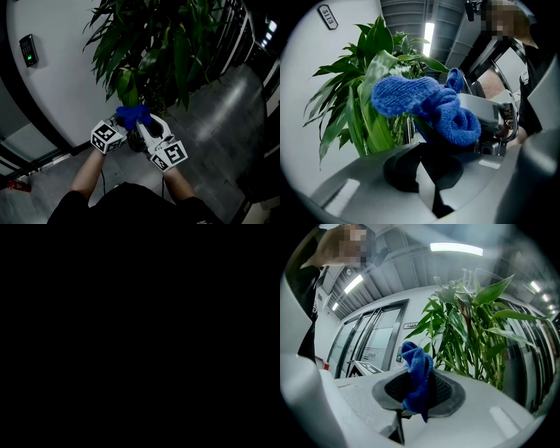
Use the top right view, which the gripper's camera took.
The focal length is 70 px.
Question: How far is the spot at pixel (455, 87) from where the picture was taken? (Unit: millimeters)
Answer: 76 mm

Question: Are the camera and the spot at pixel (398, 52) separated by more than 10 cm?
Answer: yes

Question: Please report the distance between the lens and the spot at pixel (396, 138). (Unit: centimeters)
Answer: 29.3 cm

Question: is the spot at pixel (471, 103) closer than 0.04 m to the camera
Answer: no

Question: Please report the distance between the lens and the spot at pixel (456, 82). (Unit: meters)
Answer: 0.074 m

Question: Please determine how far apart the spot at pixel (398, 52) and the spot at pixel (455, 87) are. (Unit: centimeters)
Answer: 34.9 cm

